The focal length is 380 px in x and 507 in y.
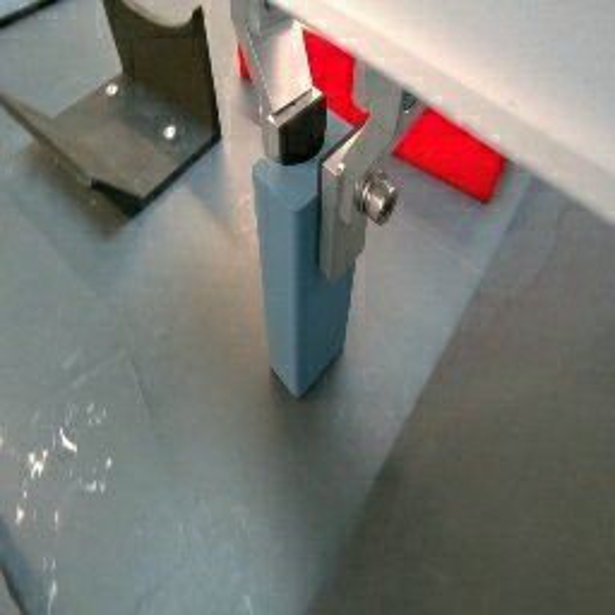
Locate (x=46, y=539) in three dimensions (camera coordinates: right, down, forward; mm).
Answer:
(-115, 79, 168)

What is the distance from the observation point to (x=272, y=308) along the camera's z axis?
17.4 cm

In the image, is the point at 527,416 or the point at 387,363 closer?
the point at 527,416

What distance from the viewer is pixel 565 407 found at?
13.0cm

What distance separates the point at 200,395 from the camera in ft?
0.653

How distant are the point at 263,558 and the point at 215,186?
191 mm

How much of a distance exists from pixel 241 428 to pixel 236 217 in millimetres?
116

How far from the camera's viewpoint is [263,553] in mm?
165

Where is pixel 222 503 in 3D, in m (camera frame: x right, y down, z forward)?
(-0.037, 0.069, 0.174)

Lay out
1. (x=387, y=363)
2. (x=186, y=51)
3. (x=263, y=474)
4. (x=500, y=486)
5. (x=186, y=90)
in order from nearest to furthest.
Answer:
(x=500, y=486) < (x=263, y=474) < (x=387, y=363) < (x=186, y=51) < (x=186, y=90)

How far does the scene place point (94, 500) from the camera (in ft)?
0.575

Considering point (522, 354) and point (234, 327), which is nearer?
point (522, 354)

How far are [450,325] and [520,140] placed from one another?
0.535 ft

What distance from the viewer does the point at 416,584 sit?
0.124 m

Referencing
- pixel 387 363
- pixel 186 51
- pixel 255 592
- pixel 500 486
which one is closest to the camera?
pixel 500 486

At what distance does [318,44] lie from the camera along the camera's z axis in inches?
10.95

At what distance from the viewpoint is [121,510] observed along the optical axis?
173mm

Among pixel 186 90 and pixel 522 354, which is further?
pixel 186 90

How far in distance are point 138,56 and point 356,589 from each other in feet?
1.070

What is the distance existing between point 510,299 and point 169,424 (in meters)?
0.181

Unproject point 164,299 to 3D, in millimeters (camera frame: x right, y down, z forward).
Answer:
(-83, -4, 228)

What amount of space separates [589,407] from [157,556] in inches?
6.88

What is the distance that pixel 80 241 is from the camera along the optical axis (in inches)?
9.87
